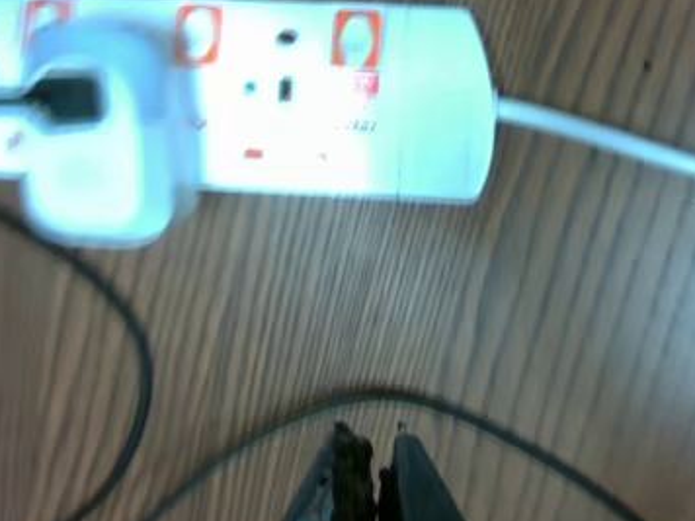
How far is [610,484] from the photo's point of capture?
0.872 ft

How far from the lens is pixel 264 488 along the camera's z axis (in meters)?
0.286

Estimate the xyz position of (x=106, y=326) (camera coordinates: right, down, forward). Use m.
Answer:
(-0.101, 0.028, 0.274)

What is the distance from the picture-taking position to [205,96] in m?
0.218

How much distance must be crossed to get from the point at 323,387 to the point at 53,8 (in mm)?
174

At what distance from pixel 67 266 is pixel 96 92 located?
0.346 feet

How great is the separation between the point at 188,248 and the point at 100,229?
2.21 inches

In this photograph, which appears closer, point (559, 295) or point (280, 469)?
point (559, 295)

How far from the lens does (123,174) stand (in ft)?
0.641

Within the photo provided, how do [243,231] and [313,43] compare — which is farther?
[243,231]

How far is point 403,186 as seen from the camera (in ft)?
0.714

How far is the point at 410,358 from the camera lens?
0.856 feet

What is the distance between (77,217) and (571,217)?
0.571 ft

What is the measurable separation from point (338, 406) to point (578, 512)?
114 mm

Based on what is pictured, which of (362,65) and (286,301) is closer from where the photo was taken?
(362,65)

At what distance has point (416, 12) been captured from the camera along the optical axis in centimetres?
20.6

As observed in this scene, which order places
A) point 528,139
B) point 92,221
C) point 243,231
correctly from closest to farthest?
point 92,221, point 528,139, point 243,231

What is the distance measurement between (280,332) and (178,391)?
0.174ft

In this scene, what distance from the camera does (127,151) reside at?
192 millimetres

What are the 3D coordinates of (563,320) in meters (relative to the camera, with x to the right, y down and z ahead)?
(0.086, 0.024, 0.249)

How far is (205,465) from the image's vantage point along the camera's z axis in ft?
0.940

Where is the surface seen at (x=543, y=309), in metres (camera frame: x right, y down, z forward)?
(0.078, 0.019, 0.249)

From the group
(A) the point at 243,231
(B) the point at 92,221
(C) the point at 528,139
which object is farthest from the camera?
(A) the point at 243,231
